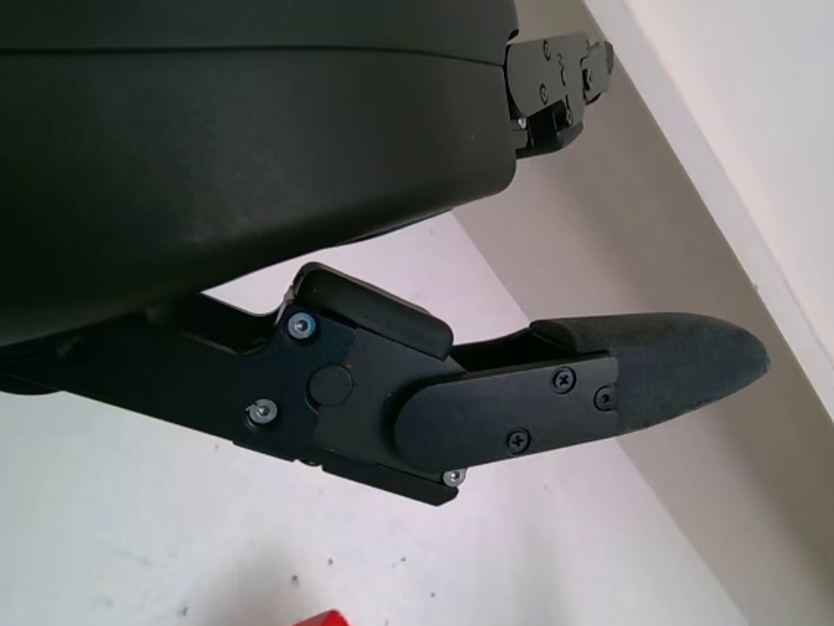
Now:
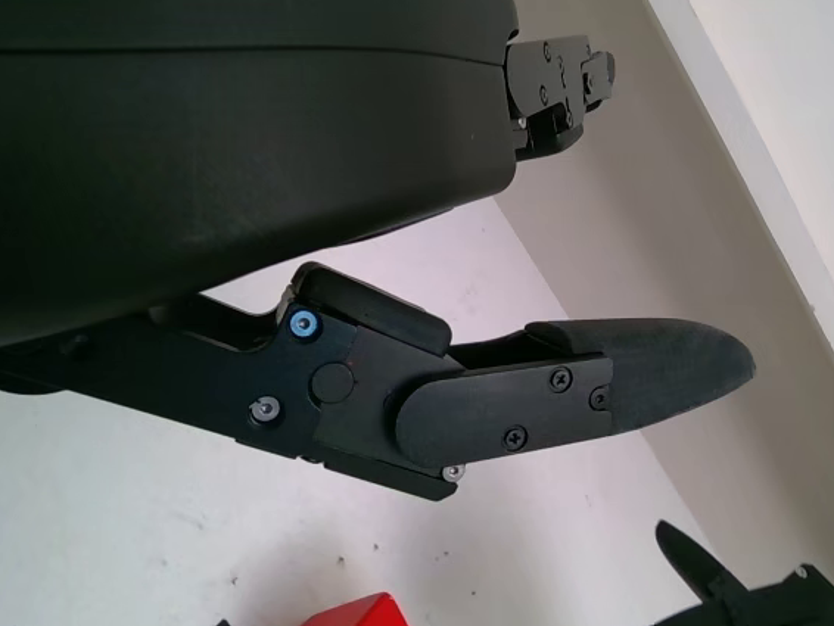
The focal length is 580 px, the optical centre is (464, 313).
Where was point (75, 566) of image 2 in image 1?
[13, 617]
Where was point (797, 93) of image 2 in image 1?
[734, 83]
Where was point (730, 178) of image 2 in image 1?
[673, 170]
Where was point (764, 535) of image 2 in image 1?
[726, 510]
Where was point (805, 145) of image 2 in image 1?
[744, 134]
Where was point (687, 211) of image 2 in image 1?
[634, 203]
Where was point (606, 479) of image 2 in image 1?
[566, 471]
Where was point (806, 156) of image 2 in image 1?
[746, 145]
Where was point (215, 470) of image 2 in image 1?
[160, 503]
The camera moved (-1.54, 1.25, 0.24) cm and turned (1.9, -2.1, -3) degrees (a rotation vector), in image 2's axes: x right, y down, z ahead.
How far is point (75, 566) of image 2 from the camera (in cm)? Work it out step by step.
Same point in image 1: (13, 617)
Lens distortion: small
With the camera's turn undone = (13, 617) rotated by (-1.9, 2.1, 3) degrees = (23, 610)
Shift in x = 23 − 75 = -52 px
Pixels from centre = 23 − 464 = -441 px
Depth = (focal length × move right − pixels from centre × move ahead) ÷ shift = (580 × (-1.54) − (-441) × 0.24) ÷ (-52) = (-893.2 − (-105.84)) ÷ (-52) = -787.36 ÷ (-52) = 15.1 cm
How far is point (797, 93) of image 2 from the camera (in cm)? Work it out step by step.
Same point in image 1: (734, 83)
Lens distortion: small
With the camera's turn undone = (734, 83) rotated by (-1.9, 2.1, 3) degrees = (768, 116)
Shift in x = 768 − 797 = -29 px
Pixels from centre = 768 − 464 = 304 px
Depth = (focal length × move right − pixels from centre × move ahead) ÷ shift = (580 × (-1.54) − 304 × 0.24) ÷ (-29) = (-893.2 − 72.96) ÷ (-29) = -966.16 ÷ (-29) = 33.3 cm
